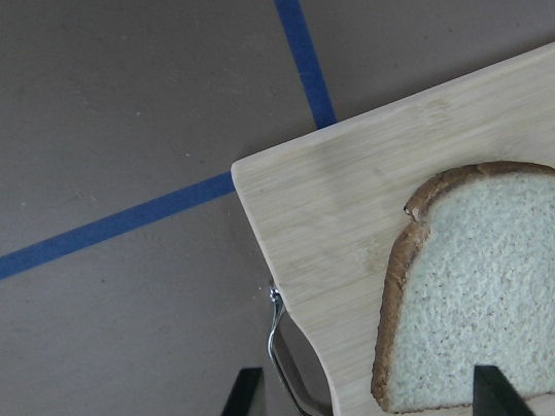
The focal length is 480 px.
**Seen in this image, does the gripper lie right or left of the bread? Answer in JSON.**
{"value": "left"}

**Gripper should close in on the bread. Down or up in the image? Answer in JSON.**
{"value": "up"}

